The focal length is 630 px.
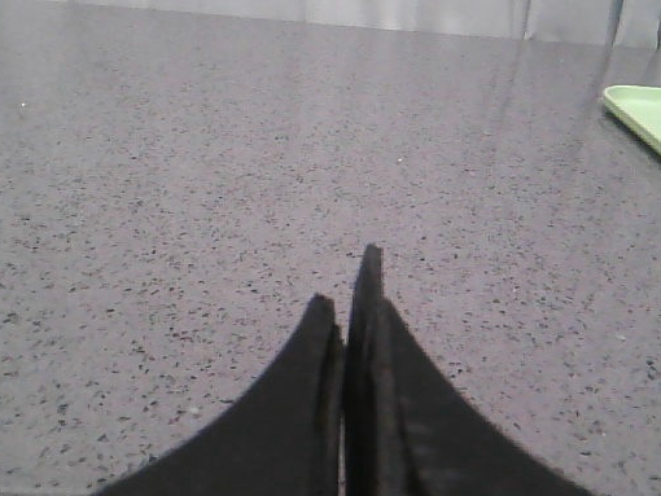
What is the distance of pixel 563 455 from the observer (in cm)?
20.0

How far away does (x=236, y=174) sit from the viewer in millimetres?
357

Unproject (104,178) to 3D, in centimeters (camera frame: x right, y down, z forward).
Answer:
(-12.0, -3.8, 34.4)

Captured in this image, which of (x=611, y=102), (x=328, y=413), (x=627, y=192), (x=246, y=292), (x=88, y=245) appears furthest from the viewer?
(x=611, y=102)

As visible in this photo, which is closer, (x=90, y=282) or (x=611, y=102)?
(x=90, y=282)

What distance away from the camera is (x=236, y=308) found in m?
0.253

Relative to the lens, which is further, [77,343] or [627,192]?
[627,192]

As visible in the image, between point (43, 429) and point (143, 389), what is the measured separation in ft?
0.099

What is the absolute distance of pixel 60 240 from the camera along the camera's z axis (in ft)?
0.948

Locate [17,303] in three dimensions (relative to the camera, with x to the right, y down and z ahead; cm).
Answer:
(-11.8, 2.1, 24.9)

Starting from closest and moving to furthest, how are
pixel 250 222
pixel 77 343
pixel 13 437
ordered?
pixel 13 437
pixel 77 343
pixel 250 222

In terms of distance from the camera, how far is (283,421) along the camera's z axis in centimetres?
7.7

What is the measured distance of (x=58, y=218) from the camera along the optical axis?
305 millimetres

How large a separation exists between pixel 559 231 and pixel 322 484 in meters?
0.280

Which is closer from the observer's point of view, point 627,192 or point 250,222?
point 250,222

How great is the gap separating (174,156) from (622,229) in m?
0.252

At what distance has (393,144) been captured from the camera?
412 millimetres

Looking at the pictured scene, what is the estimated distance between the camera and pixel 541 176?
38.0cm

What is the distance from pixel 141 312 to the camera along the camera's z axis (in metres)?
0.248

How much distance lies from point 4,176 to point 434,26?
1.792 feet

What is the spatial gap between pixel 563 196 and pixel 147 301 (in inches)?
9.19

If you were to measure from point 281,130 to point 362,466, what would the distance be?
13.81 inches

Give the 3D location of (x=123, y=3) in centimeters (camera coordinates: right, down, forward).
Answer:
(-23.5, -27.8, 71.8)
